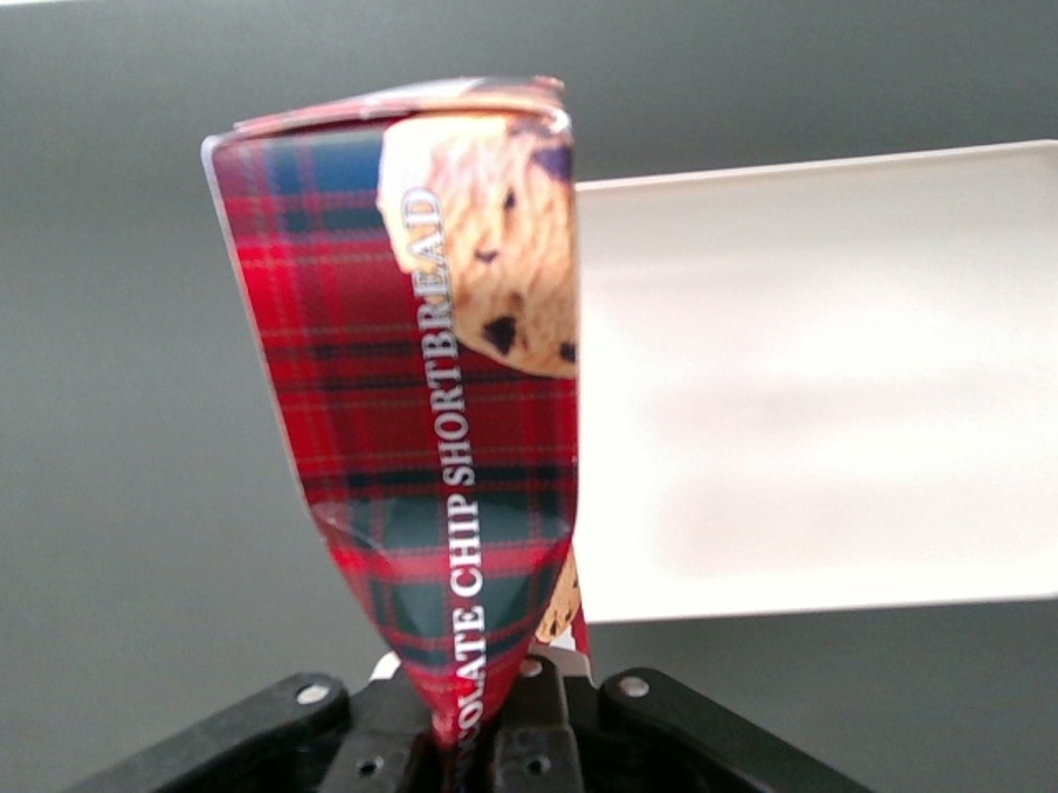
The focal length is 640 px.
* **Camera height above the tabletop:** 0.397 metres
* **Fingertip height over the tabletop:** 0.244 metres
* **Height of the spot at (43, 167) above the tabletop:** 0.000 metres
